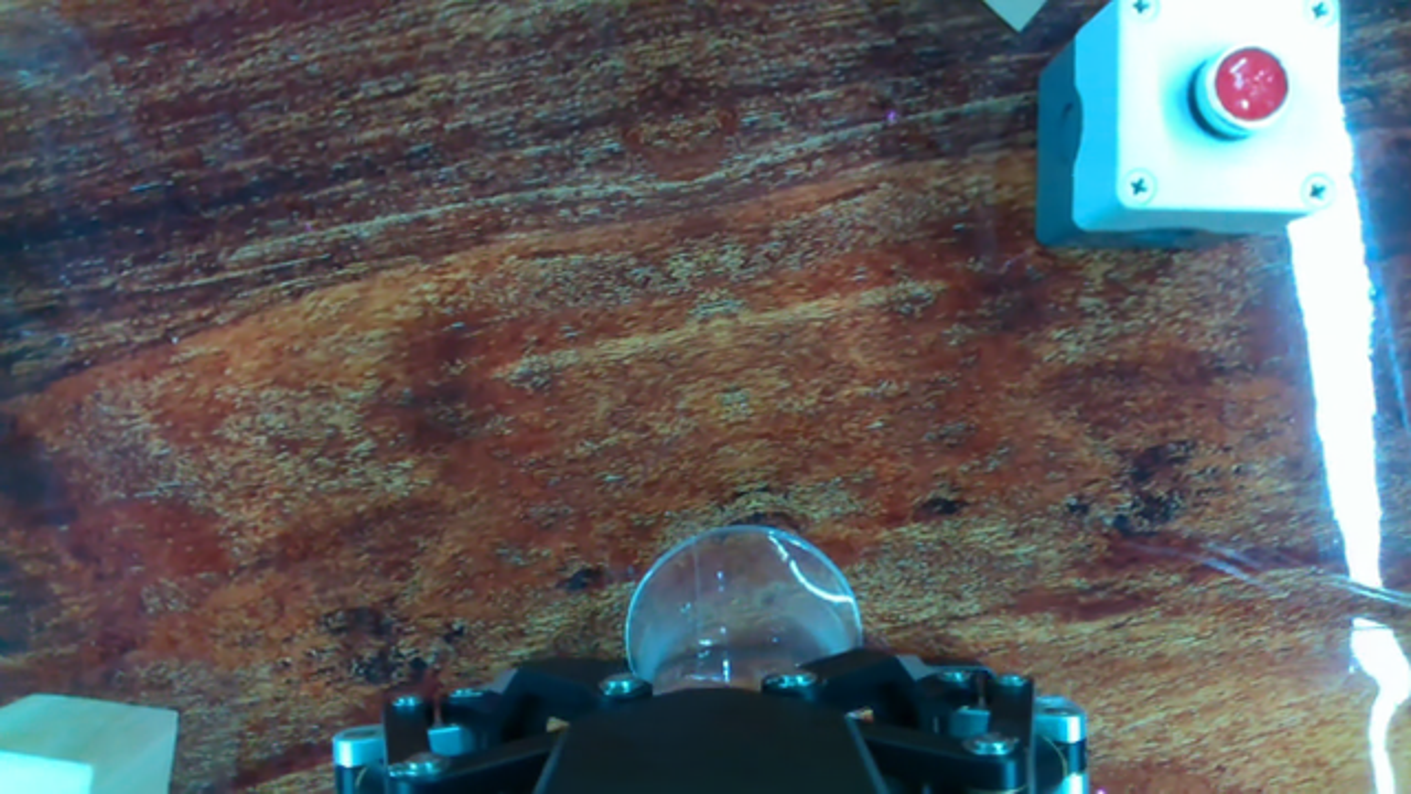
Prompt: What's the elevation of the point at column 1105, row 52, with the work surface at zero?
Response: 0.069 m.

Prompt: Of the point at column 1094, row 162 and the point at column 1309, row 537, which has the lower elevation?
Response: The point at column 1309, row 537.

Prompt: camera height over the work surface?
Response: 0.406 m.

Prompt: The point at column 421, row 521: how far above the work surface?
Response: 0.000 m.

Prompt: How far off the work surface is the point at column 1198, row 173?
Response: 0.083 m.

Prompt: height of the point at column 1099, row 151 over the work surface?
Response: 0.068 m.

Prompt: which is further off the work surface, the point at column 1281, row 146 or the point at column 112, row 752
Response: The point at column 1281, row 146.

